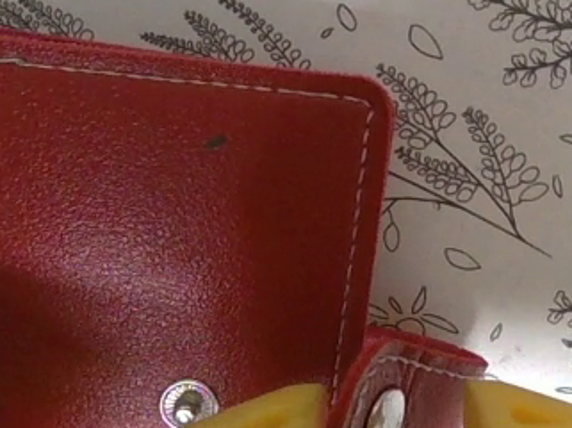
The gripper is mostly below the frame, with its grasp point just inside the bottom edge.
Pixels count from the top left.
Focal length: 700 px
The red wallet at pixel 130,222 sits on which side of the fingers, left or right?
To center on the red wallet at pixel 130,222, the arm must translate left.
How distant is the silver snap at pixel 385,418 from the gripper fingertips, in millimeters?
The gap from the gripper tips to the silver snap at pixel 385,418 is around 3 mm.
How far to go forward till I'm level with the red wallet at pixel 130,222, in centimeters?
Ignoring sideways offset, the red wallet at pixel 130,222 is ahead of the fingertips along the gripper's pointing direction by 1.6 cm.
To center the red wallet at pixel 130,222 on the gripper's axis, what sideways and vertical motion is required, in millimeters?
The sideways and vertical offset from the gripper's axis to the red wallet at pixel 130,222 is 38 mm left and 21 mm up.
